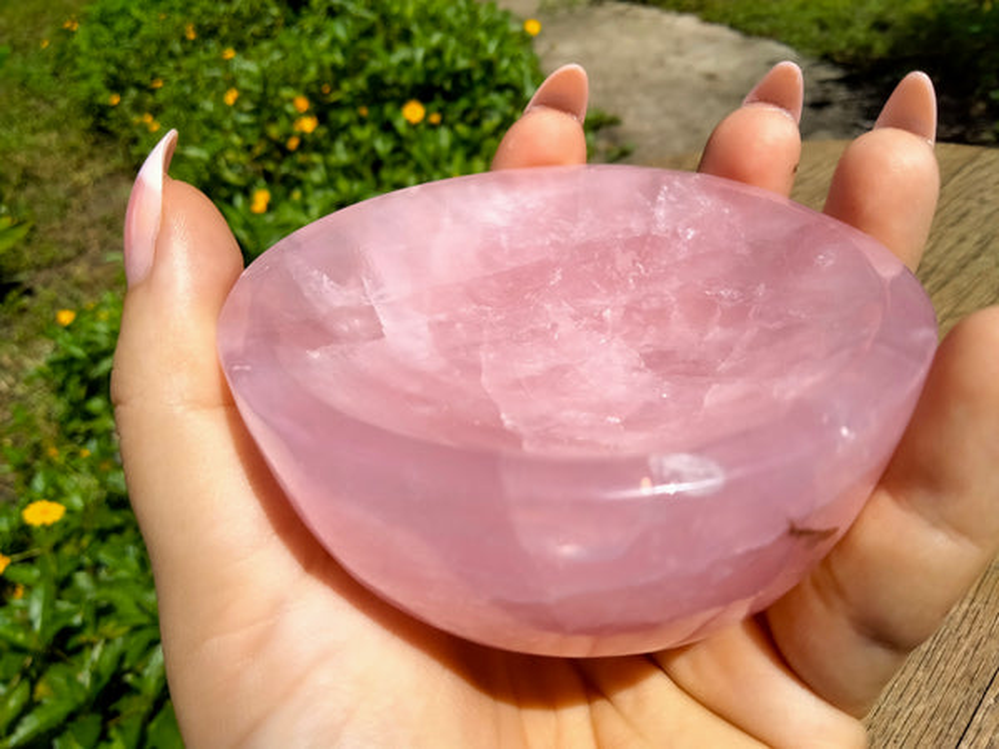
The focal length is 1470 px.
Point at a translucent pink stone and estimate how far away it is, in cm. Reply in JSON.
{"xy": [580, 396], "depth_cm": 20.1}
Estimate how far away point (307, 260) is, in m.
0.23
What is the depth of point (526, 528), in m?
0.19
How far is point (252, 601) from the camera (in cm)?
22.1
